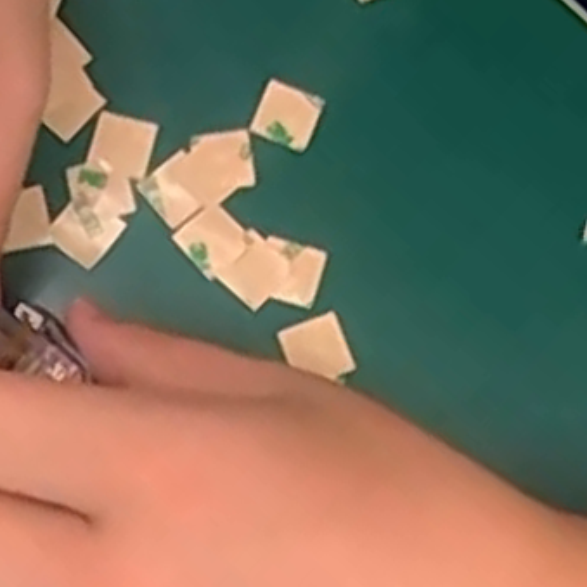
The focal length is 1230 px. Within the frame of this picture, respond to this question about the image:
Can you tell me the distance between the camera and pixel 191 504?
0.219m

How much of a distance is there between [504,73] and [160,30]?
0.092 meters

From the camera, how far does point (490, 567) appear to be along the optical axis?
23.5 cm

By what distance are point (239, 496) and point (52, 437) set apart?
1.39 inches

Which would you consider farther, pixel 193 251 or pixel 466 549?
pixel 193 251

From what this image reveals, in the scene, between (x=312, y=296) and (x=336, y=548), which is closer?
(x=336, y=548)

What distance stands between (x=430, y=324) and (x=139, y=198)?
0.080 metres

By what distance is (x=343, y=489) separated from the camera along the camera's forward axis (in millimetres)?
231

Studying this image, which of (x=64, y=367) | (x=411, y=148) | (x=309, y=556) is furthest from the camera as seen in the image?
(x=411, y=148)

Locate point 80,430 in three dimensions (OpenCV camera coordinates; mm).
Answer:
(-38, 25, 220)

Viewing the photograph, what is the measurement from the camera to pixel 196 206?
311 mm

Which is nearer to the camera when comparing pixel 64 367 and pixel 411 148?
pixel 64 367

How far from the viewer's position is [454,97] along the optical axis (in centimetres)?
32.7

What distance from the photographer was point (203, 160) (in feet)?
1.028

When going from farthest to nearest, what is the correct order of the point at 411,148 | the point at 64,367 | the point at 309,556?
1. the point at 411,148
2. the point at 64,367
3. the point at 309,556

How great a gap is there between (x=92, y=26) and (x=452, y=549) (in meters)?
0.167

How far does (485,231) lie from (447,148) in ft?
0.080

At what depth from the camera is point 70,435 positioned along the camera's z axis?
0.723ft

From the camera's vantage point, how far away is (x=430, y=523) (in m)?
0.235

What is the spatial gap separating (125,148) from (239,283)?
0.149 ft

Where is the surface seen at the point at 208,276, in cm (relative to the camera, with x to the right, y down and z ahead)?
(-2.1, -0.4, 30.7)

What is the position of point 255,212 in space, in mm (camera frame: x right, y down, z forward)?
(-10, -21, 312)

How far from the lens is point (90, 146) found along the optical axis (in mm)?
311
